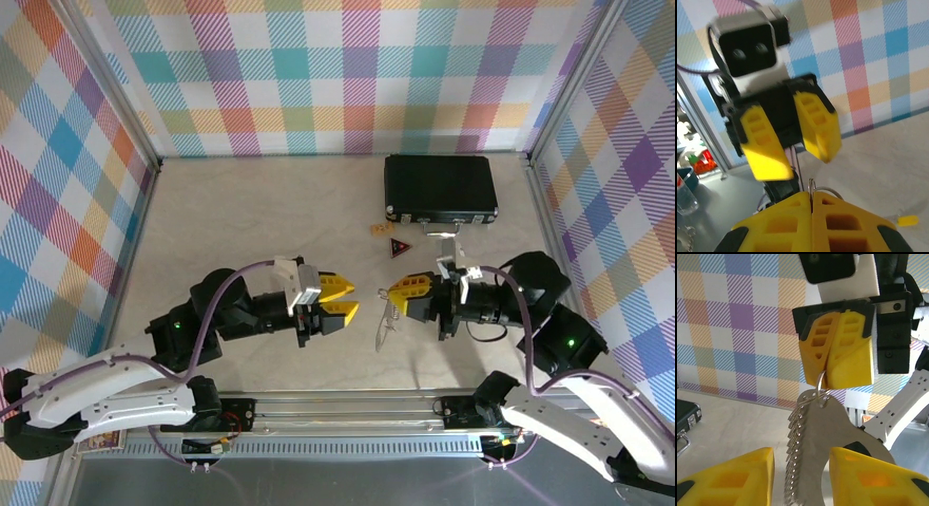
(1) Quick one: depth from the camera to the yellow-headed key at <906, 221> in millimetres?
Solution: 455 mm.
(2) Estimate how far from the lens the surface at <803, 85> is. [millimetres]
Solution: 191 mm.
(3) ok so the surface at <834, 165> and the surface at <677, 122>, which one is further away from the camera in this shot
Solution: The surface at <677, 122>.
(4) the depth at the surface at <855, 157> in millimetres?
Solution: 708 mm.
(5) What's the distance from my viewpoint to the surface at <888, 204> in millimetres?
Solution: 514 mm.
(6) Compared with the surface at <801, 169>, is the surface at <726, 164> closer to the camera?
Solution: No.
